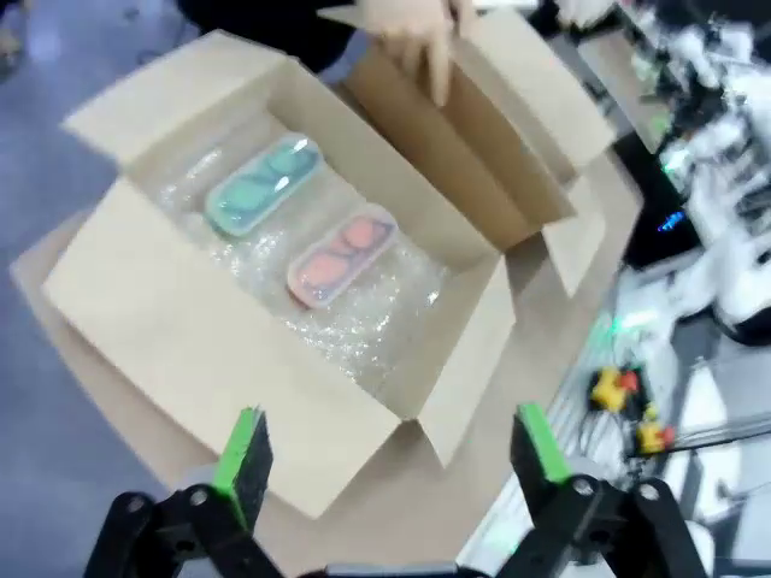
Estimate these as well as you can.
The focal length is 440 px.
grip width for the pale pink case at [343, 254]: 6.4 cm
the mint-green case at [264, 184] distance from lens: 48.1 cm
